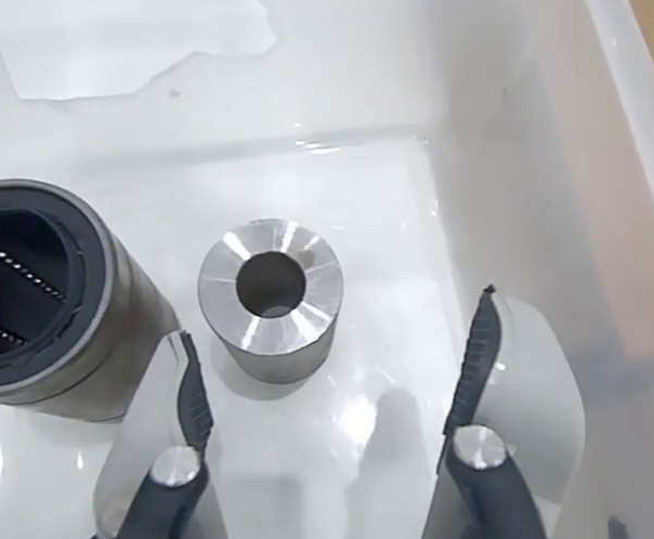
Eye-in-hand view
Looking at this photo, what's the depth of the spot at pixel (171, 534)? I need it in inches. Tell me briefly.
From the viewpoint of this photo, the spot at pixel (171, 534) is 2.9 inches away.
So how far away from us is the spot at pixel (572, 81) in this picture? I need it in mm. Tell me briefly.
The estimated depth of the spot at pixel (572, 81) from the camera is 123 millimetres.
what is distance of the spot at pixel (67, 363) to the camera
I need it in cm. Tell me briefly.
Along the camera's viewing axis, the spot at pixel (67, 363) is 11.2 centimetres out.
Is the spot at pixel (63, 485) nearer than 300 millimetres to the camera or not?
yes
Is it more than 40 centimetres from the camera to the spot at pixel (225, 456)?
no
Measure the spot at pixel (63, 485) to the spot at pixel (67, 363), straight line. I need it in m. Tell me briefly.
Straight-line distance, the spot at pixel (63, 485) to the spot at pixel (67, 363): 0.078 metres.
